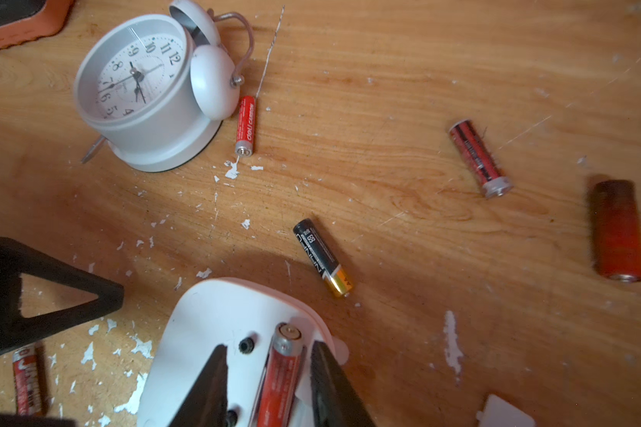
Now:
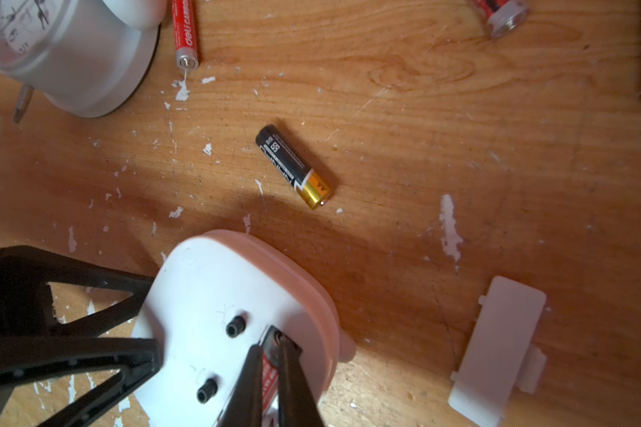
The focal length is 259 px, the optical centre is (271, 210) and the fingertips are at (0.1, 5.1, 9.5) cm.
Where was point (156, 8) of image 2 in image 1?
[230, 108]
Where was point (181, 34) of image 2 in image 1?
[244, 130]
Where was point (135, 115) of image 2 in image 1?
[184, 179]
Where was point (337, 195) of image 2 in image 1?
[357, 291]
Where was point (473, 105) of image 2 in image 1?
[471, 242]
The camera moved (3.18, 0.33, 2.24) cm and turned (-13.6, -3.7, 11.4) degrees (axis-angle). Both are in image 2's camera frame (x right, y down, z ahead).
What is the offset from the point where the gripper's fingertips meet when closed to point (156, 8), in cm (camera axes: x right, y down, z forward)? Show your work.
Match in image 1: (230, 108)
Lens distortion: small
With the camera's turn undone = (230, 108) rotated by (13.6, 3.7, -11.4) degrees = (215, 41)
Parallax in x = 215 - 156 = 59 px
Pixels from centre = 215 - 271 = -56 px
Depth = (focal length * move right - pixels from centre * move ahead) / parallax = (259 * 3.18 - (-56) * 2.24) / 59 = (823.62 - (-125.44)) / 59 = 949.06 / 59 = 16.1 cm
Right of the camera ~ -7.2 cm
Down from the camera ~ -11.8 cm
From the fingertips = (right, down, depth) - fingertips = (-7.2, -11.8, 16.1) - (0.1, 5.1, 9.5) = (-7.3, -16.9, 6.6) cm
Between the fingers? no
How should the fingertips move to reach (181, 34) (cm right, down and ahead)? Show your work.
Match in image 1: (244, 130)
Lens distortion: small
With the camera's turn undone = (244, 130) rotated by (13.6, 3.7, -11.4) degrees = (235, 63)
Parallax in x = 235 - 181 = 54 px
Pixels from centre = 235 - 271 = -36 px
Depth = (focal length * move right - pixels from centre * move ahead) / parallax = (259 * 3.18 - (-36) * 2.24) / 54 = (823.62 - (-80.64)) / 54 = 904.26 / 54 = 16.7 cm
Right of the camera ~ -5.9 cm
Down from the camera ~ -10.6 cm
From the fingertips = (right, down, depth) - fingertips = (-5.9, -10.6, 16.7) - (0.1, 5.1, 9.5) = (-6.0, -15.7, 7.2) cm
Between the fingers? no
